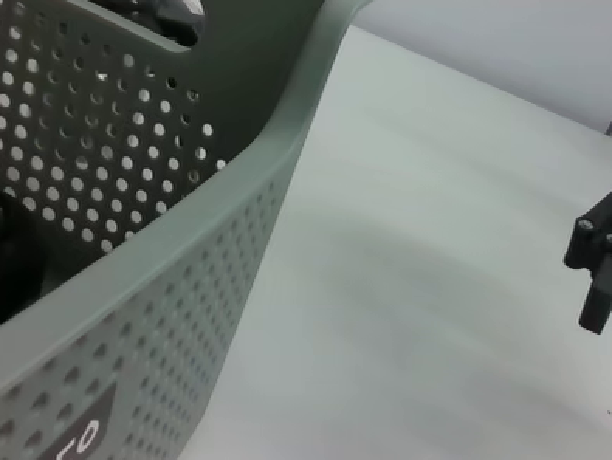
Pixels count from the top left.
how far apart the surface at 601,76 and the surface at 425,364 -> 463 millimetres.
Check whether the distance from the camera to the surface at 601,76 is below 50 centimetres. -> No.
